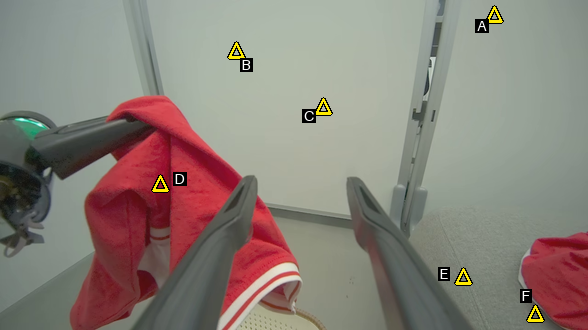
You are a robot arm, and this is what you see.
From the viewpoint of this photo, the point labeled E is 12.7 inches away.
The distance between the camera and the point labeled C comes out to 30.2 inches.
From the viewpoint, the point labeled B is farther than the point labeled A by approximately 9.0 inches.
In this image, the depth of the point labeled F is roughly 9.5 inches.
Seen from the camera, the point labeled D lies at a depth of 6.8 inches.
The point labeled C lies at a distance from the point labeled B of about 14.2 inches.
